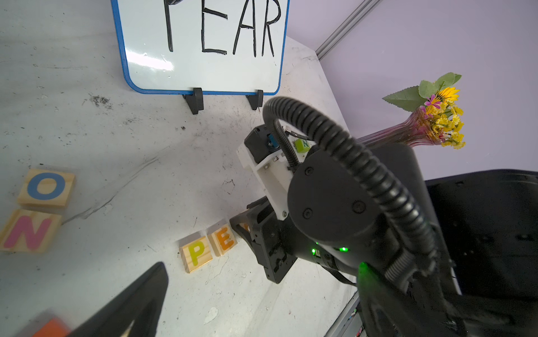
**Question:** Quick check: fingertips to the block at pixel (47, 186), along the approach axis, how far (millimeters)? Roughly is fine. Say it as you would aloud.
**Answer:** Eighty-three millimetres.

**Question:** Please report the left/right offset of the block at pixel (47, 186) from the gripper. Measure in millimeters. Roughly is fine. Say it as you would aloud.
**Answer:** Left: one hundred ninety-seven millimetres.

